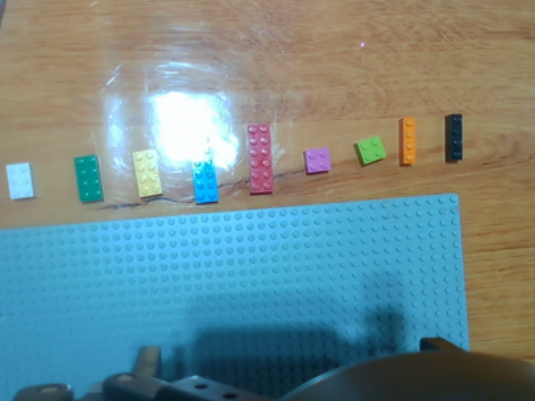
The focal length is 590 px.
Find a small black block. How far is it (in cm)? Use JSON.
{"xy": [453, 119], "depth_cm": 41.5}
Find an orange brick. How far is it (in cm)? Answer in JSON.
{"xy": [407, 122], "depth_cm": 41.5}
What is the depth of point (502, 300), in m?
0.43
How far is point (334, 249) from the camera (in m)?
0.42
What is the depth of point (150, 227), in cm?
42.4
